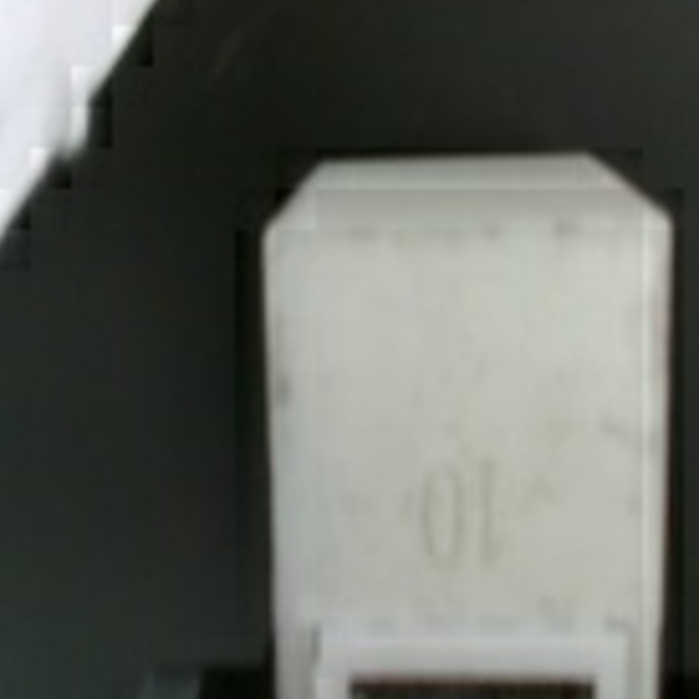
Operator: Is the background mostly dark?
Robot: Yes, the background is mostly dark.
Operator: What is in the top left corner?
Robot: a bright white area with a slanted edge
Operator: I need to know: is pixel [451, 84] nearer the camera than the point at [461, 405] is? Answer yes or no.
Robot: no
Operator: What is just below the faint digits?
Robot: a white frame around a dark opening
